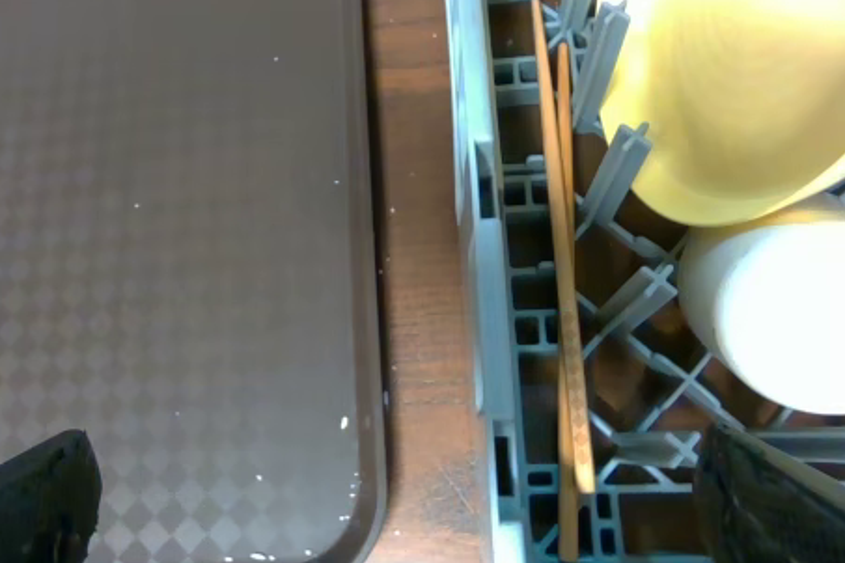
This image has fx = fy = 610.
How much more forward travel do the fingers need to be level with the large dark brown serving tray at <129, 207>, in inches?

That'd be 9.7 inches.

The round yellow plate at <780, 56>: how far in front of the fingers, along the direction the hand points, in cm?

14.5 centimetres more.

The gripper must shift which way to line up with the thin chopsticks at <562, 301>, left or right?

Right, I think.

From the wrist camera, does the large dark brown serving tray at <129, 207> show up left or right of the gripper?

It's left for the large dark brown serving tray at <129, 207>.

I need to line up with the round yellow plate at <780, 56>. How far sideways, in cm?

It comes to 13.5 centimetres to the right.

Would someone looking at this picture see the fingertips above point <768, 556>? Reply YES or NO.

YES.

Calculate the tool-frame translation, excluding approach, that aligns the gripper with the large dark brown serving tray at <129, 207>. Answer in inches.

The alignment correction needed for the large dark brown serving tray at <129, 207> in the end effector's frame is 5.7 inches to the left and 1.6 inches down.

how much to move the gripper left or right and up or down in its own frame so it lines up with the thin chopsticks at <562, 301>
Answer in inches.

Aligning the claw with the thin chopsticks at <562, 301> in the tool frame takes 3.0 inches to the right and 2.2 inches down.

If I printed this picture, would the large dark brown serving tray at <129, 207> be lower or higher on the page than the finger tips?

In the picture, the large dark brown serving tray at <129, 207> appears higher than the finger tips.

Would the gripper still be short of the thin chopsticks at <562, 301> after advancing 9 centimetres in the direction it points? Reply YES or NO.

YES.

